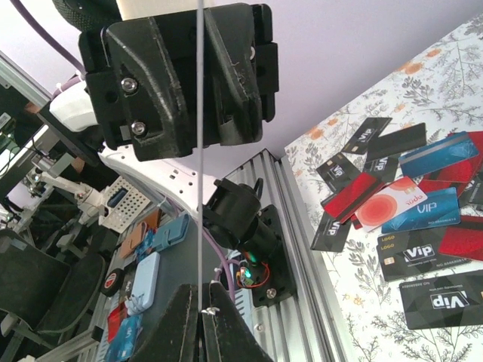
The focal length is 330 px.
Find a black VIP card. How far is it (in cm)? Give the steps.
Position in the image: (457, 299)
Opposite edges: (452, 274), (460, 325)
Apparent size = sqrt((460 - 452)**2 + (325 - 274)**2) = 52 px
Actual size ~ 5.0 cm
Distance from the camera = focal length * actual size / apparent size = 330 * 5.0 / 52 = 31.7 cm
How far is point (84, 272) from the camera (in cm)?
207.5
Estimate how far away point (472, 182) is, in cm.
38.1
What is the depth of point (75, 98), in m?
0.44
